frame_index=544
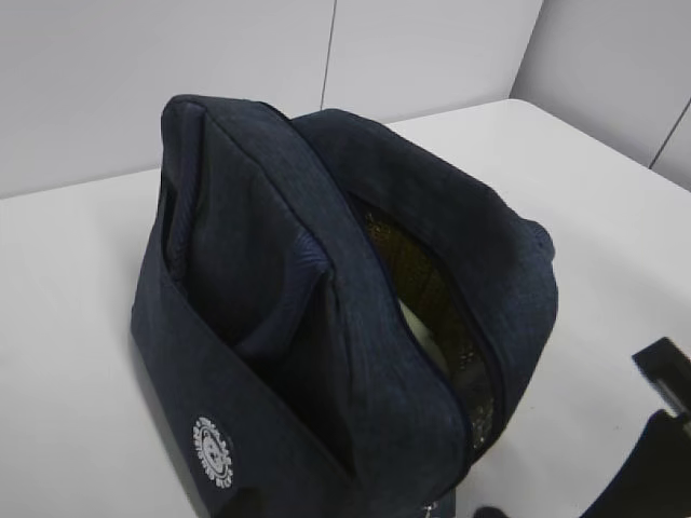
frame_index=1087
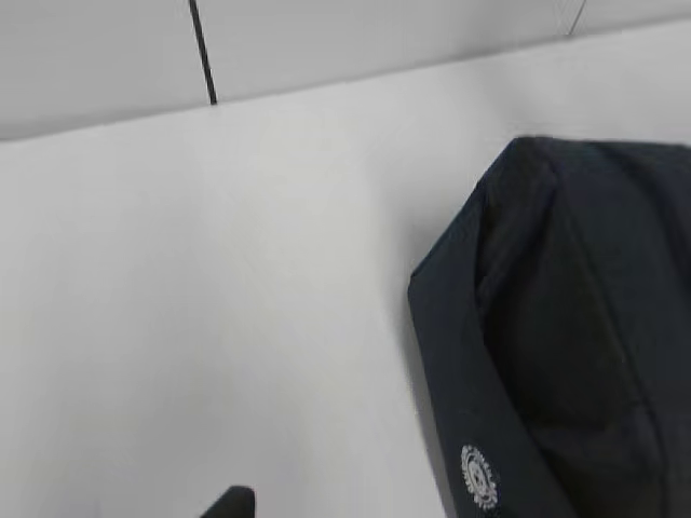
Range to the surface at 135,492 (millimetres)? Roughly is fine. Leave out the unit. 341
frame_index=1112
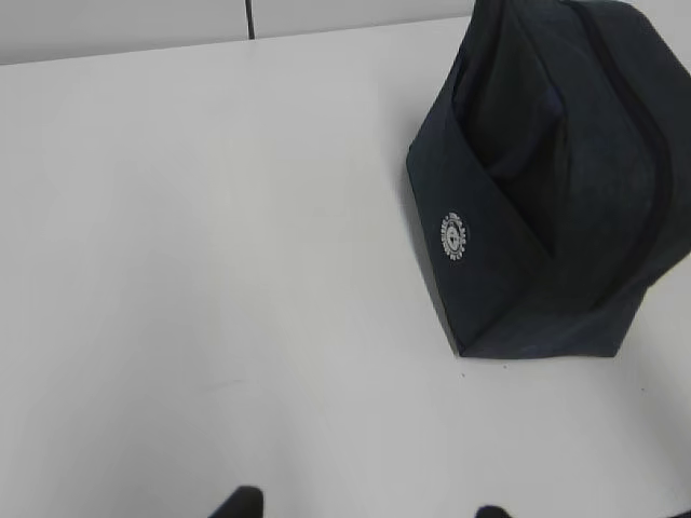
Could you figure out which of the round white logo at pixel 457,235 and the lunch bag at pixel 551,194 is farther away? round white logo
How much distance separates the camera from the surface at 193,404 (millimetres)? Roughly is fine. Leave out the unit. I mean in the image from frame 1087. 363
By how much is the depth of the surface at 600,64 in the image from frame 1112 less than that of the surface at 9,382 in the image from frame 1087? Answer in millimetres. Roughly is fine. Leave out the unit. 103
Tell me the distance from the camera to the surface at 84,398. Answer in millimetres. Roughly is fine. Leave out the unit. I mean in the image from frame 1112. 336
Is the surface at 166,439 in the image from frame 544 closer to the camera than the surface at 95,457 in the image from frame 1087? yes
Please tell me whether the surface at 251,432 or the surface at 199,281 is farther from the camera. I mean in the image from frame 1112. surface at 199,281
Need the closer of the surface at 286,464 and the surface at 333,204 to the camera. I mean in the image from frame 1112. surface at 286,464
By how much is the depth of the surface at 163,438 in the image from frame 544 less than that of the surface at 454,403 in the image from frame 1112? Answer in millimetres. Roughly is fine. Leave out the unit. 187
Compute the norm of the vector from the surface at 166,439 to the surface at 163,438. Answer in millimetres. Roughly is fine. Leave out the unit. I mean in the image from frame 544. 1
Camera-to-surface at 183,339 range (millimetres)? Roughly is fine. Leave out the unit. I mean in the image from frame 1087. 381
